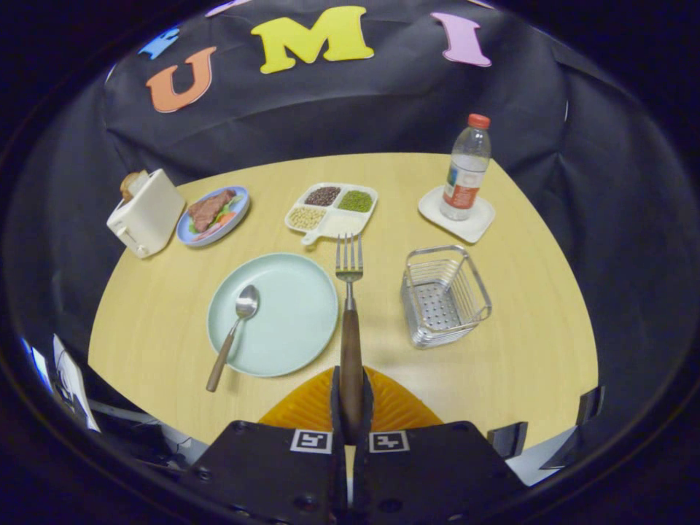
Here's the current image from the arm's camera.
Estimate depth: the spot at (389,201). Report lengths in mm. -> ~466 mm
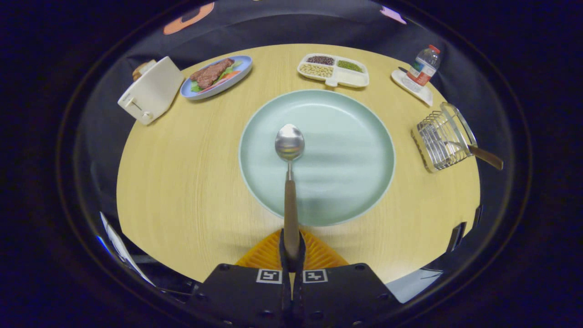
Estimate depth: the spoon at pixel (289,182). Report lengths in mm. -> ~157 mm
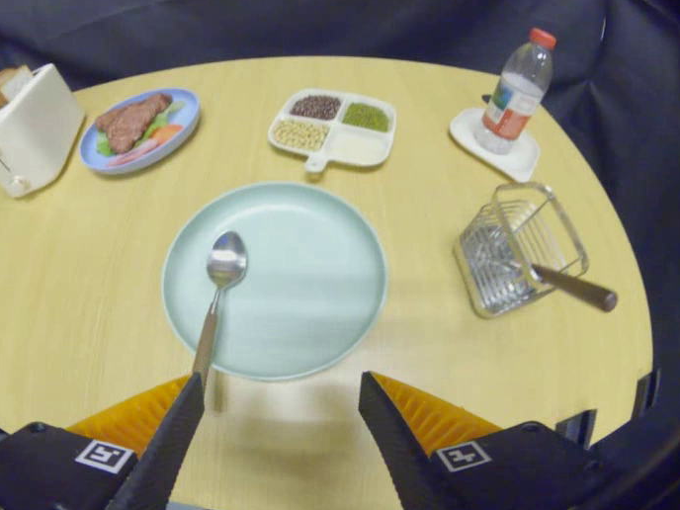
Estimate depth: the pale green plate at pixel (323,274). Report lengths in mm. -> ~298 mm
